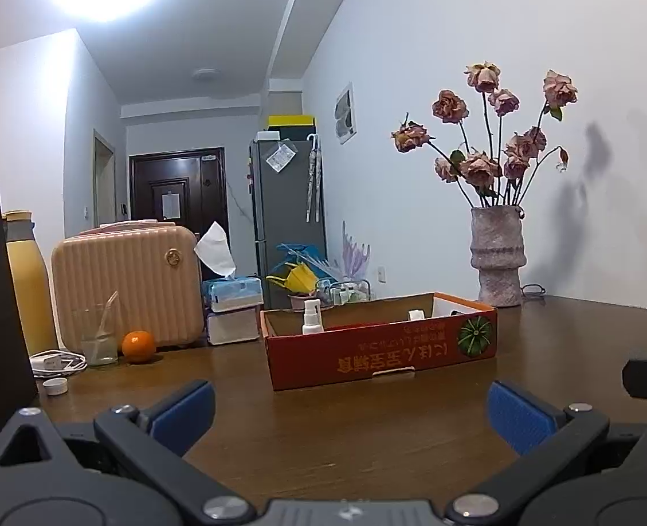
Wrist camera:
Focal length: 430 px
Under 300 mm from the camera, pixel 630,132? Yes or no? No.
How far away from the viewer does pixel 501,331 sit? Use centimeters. 71
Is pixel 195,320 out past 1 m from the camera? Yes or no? No.
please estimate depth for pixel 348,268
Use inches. 116
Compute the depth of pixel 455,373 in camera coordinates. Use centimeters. 52
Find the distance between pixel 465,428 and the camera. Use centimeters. 36
